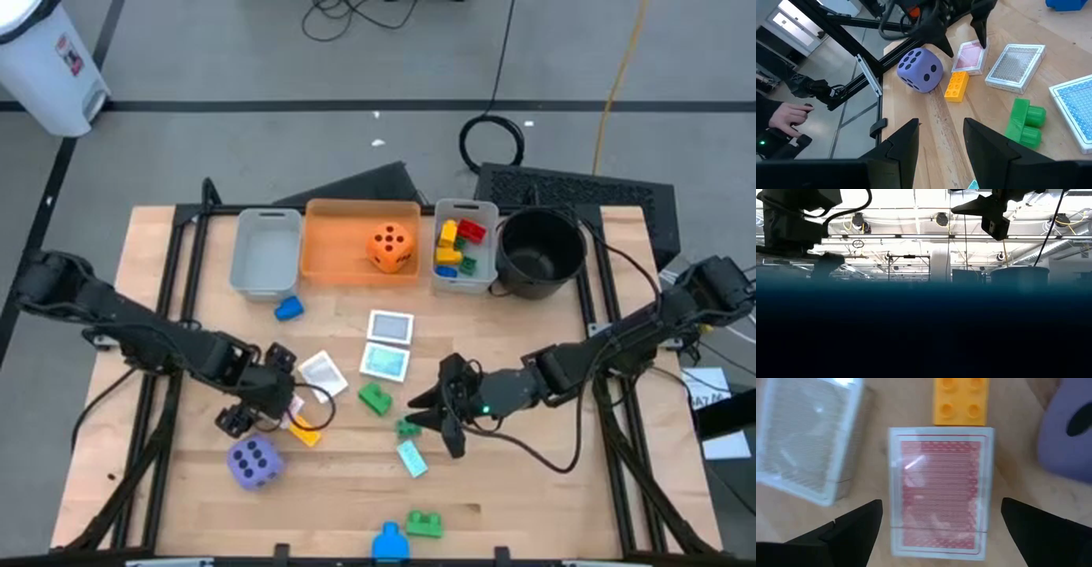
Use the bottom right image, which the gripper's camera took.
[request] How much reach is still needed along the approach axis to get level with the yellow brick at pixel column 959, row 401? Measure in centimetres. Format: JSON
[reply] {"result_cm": 1.4}
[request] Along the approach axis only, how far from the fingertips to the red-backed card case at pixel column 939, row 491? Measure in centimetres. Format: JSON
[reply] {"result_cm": 0.7}
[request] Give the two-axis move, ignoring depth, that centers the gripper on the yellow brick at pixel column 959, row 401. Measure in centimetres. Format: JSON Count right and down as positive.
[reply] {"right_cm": 1.1, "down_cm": -6.1}
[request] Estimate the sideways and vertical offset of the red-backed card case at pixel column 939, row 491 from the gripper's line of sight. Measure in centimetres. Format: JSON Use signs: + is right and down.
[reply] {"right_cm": -0.1, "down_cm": -0.5}
